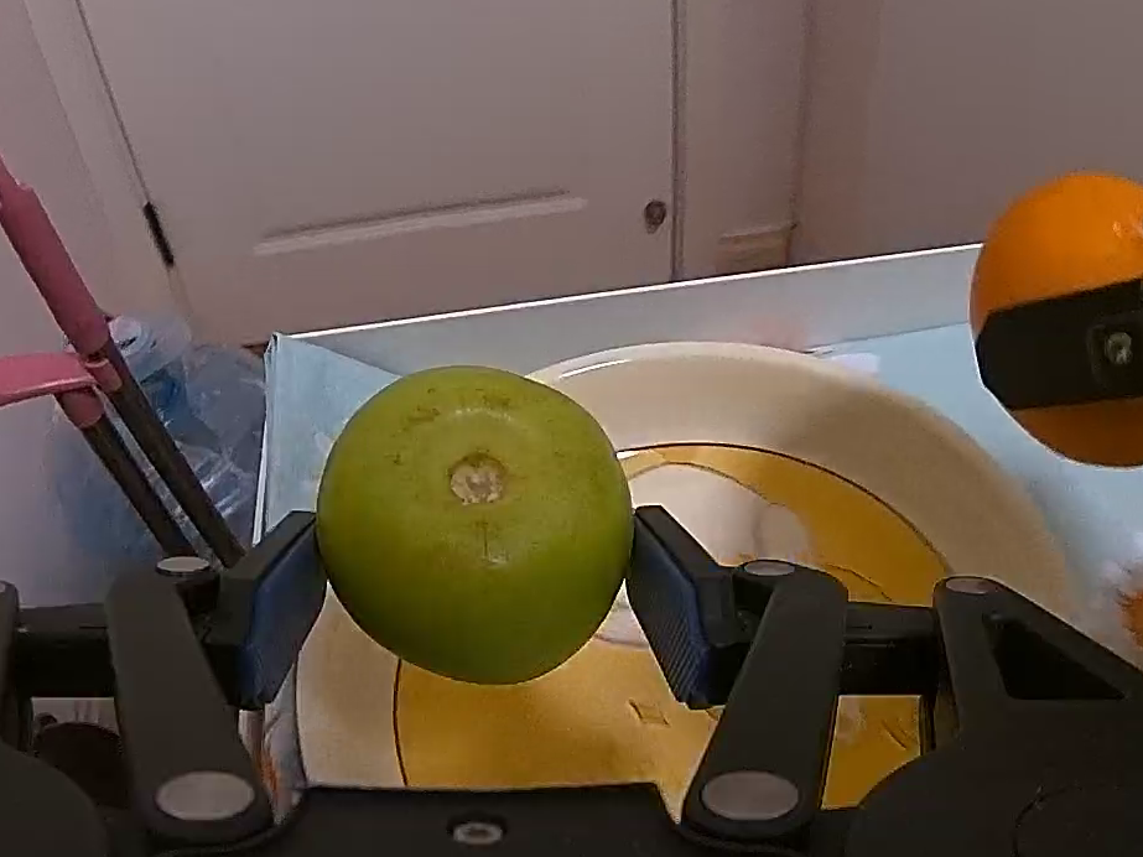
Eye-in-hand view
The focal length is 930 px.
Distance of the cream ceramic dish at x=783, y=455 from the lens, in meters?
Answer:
Close to 0.278 meters.
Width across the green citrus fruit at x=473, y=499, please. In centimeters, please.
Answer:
Probably around 4.7 centimeters.
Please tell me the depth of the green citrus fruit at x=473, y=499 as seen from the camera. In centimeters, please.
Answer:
The depth is 12.8 centimeters.
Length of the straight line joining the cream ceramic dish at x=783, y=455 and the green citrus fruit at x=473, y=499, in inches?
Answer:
About 7.1 inches apart.
